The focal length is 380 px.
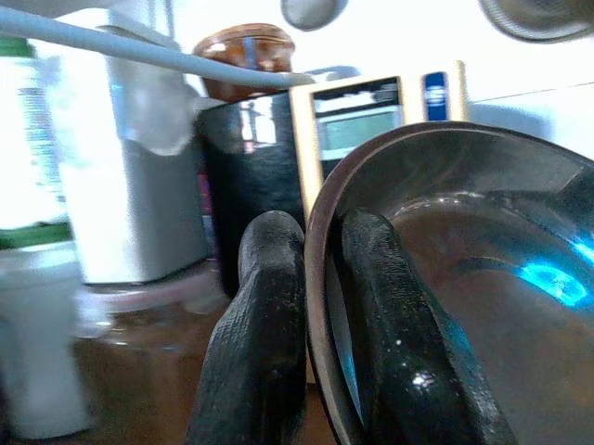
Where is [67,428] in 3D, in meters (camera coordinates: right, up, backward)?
(-0.218, -0.193, -0.352)

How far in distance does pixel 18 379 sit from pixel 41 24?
1.040 ft

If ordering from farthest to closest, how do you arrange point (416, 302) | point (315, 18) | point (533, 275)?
point (315, 18), point (533, 275), point (416, 302)

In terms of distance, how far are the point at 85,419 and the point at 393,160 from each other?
1.250 feet

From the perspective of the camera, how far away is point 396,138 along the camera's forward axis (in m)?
0.135

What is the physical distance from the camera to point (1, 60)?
0.314 metres

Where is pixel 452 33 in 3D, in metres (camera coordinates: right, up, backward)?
(0.182, 0.227, -0.447)

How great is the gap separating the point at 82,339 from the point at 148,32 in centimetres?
26.4

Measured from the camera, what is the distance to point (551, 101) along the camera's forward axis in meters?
0.419

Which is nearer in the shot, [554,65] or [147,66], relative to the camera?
[147,66]

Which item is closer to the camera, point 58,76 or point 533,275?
point 533,275

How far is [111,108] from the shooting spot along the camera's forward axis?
295mm

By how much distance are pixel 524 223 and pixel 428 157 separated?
6.2cm

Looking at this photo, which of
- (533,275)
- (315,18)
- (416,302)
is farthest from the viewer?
(315,18)

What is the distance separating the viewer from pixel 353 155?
4.71 inches

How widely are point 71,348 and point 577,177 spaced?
365 mm

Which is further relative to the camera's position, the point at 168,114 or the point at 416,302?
the point at 168,114

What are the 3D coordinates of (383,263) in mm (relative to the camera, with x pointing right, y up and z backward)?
(16, -8, -72)

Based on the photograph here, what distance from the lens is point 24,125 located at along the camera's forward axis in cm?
32.3

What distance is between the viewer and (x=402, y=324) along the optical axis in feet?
0.197

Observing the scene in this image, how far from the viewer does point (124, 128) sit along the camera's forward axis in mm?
300

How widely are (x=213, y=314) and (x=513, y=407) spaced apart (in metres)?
0.248

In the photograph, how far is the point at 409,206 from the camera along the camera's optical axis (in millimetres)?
159
